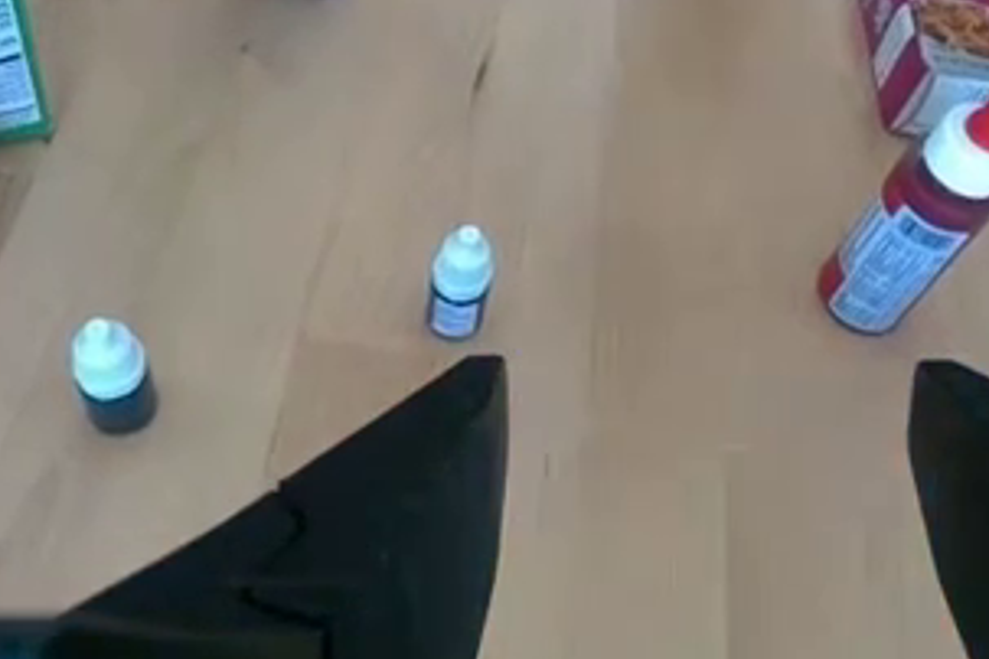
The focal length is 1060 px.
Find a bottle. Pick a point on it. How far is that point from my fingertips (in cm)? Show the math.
Where the fingertips would meet: at (725, 407), depth ≈ 10.9 cm
Bottle: at (941, 194), depth ≈ 32.6 cm
Forward = object depth - fingertip depth = 32.6 - 10.9 = 21.7 cm
Right of the fingertips ≈ 8.7 cm
Down from the fingertips ≈ -2.8 cm
Distance = √(forward² + right² + down²) = √(21.7² + 8.7² + (-2.8)²) = 23.5 cm
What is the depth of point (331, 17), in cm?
41.4
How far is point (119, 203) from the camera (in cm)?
34.8
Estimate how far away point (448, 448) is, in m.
0.082
